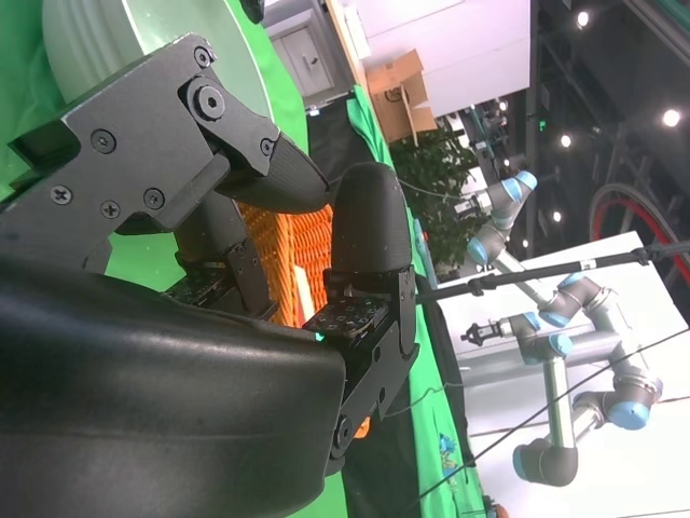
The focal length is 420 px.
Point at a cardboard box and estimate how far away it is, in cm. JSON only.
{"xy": [396, 83], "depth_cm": 252.4}
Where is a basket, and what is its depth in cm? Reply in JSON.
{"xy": [288, 240], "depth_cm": 36.5}
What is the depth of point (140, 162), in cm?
9.1
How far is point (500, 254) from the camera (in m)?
1.746
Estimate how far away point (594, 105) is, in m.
5.157
